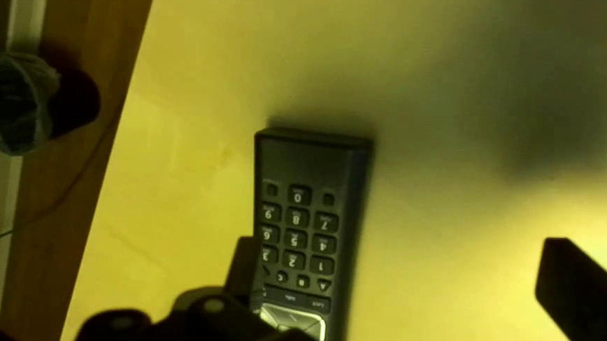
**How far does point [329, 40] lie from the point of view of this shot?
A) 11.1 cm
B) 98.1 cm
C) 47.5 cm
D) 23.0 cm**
D

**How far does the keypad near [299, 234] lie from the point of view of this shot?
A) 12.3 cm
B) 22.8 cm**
B

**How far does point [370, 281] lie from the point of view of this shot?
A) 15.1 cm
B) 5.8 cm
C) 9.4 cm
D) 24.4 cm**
D

